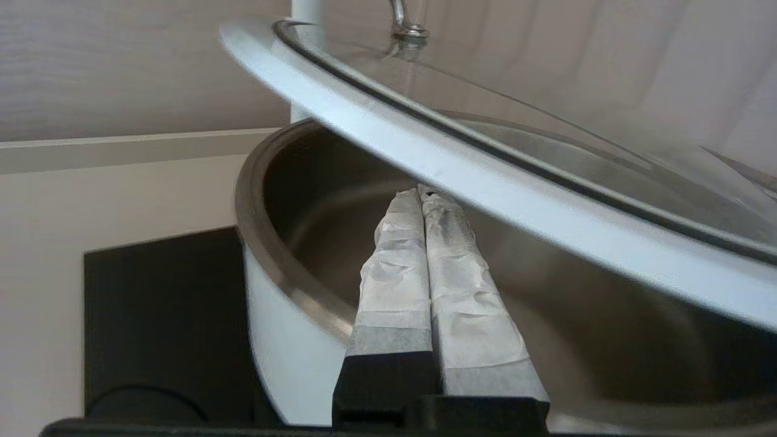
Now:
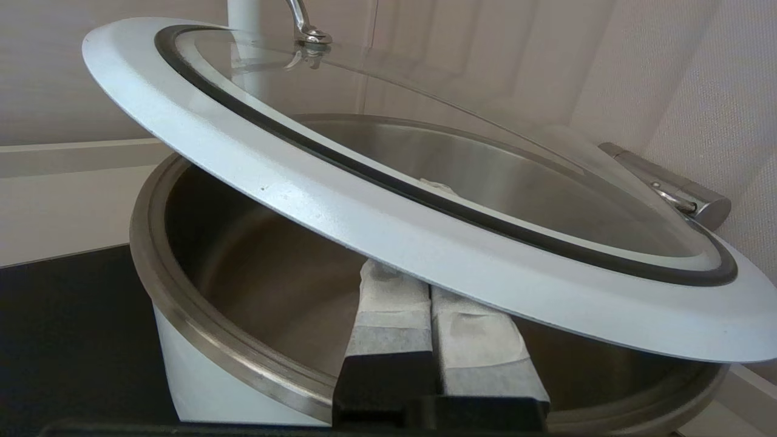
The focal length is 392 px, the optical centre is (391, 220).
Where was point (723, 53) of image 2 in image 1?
out of view
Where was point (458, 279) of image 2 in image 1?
[618, 262]
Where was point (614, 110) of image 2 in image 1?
[685, 101]
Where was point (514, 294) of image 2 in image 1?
[672, 278]
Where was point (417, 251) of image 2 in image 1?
[577, 235]
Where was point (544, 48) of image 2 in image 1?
[609, 38]
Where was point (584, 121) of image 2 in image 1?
[651, 113]
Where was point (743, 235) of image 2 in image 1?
out of view
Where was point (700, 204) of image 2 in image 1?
out of view
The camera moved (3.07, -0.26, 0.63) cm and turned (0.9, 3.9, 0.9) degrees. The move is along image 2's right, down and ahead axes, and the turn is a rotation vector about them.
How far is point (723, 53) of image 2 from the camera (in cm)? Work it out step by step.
Match in image 1: out of view, so can't triangulate
Estimated depth ≈ 28.6 cm
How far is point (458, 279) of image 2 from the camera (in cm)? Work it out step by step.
Match in image 1: (618, 262)
Lens distortion: small
With the camera's turn undone = (618, 262) rotated by (-0.9, -3.9, -0.9) degrees = (585, 263)
Shift in x = 585 - 458 = 127 px
Pixels from centre = 585 - 391 = 194 px
Depth = (focal length · move right - pixels from centre · move ahead) / shift = (392 · 3.07 - 194 · 0.63) / 127 = (1203.44 - 122.22) / 127 = 1081.22 / 127 = 8.5 cm
